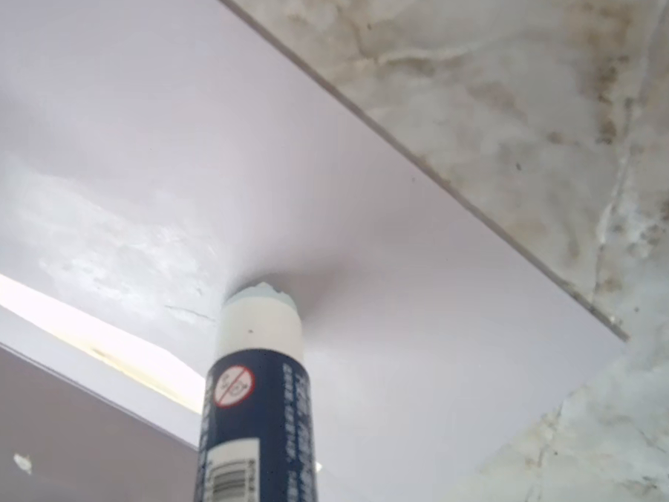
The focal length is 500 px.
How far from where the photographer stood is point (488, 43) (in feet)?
0.394

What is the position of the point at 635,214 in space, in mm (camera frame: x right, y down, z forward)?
(77, -9, 145)

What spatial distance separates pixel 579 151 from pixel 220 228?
0.091 metres

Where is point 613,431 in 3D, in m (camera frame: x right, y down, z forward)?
(0.089, 0.056, 0.181)

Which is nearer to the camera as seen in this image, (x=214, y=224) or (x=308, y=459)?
(x=308, y=459)

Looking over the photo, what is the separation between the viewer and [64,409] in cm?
14.7

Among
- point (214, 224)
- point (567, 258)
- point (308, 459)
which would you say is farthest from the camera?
point (567, 258)

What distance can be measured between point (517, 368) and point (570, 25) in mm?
91

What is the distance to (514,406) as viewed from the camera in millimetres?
170

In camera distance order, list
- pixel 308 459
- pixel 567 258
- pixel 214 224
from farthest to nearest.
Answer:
pixel 567 258
pixel 214 224
pixel 308 459

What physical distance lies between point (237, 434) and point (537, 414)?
0.376 feet

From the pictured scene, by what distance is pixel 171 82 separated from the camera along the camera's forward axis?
0.366ft

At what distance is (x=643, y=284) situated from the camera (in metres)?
0.156

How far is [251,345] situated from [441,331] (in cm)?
6.3

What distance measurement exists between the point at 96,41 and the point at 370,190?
7.3 centimetres

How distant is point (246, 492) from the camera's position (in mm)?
87

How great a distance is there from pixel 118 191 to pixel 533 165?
0.342ft

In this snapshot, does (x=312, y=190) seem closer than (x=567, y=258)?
Yes

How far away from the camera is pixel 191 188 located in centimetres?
12.3

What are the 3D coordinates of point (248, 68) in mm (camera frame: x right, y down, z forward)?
(-20, -39, 113)

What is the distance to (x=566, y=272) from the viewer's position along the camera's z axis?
15.0 centimetres

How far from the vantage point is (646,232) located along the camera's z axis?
0.148 metres

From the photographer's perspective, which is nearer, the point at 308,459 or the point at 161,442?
the point at 308,459
